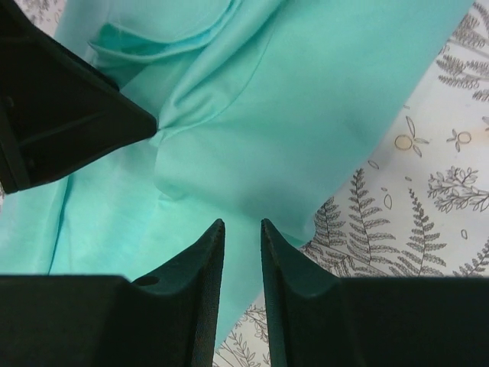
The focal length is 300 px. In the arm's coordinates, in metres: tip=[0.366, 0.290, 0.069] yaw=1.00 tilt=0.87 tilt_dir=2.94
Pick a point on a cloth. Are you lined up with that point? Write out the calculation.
Cloth: at (272, 91)
Spot straight below the gripper: (263, 215)
Offset right in the image ≈ 0.002 m
Offset up in the image ≈ 0.074 m
Image right, in the arm's axes = (cos(yaw), sin(yaw)) = (cos(1.00), sin(1.00)) = (0.540, 0.841)
Image up, in the arm's axes = (-sin(yaw), cos(yaw)) = (-0.841, 0.540)
Move = offset right · image right + offset up · image up = 0.002 · (0.540, 0.841) + 0.074 · (-0.841, 0.540) = (-0.061, 0.042) m
Target = tip + move = (0.366, 0.290) + (-0.061, 0.042) = (0.305, 0.332) m
Length of the move = √((-0.061)² + 0.042²) = 0.074 m
Lined up (within 0.02 m)? 0.074 ≥ 0.02, so no
